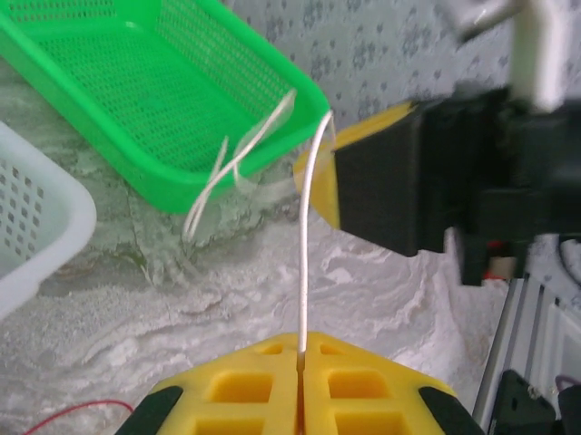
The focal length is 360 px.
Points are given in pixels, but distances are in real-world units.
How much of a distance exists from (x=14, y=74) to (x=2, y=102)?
48 mm

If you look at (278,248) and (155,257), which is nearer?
(155,257)

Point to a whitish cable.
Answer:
(303, 253)

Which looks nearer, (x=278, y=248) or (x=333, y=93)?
(x=278, y=248)

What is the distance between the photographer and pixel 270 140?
48.5 cm

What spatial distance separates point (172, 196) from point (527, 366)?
480 millimetres

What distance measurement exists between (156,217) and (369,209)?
269 mm

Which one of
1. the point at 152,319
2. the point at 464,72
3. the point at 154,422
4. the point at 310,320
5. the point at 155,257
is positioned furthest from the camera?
the point at 464,72

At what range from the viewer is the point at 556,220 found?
0.126 meters

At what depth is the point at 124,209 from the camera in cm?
34.8

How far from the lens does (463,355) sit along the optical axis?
1.375 feet

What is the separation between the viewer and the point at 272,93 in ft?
1.531

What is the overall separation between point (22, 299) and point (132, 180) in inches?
7.12

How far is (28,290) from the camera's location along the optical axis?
0.599 ft

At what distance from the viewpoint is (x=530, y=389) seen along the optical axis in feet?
1.375

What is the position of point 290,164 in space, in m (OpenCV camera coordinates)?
(-0.007, -0.074, 0.491)

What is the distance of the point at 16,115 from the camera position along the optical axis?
36.0 centimetres

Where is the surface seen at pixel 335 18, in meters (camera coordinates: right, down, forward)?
(0.066, -0.328, 0.580)
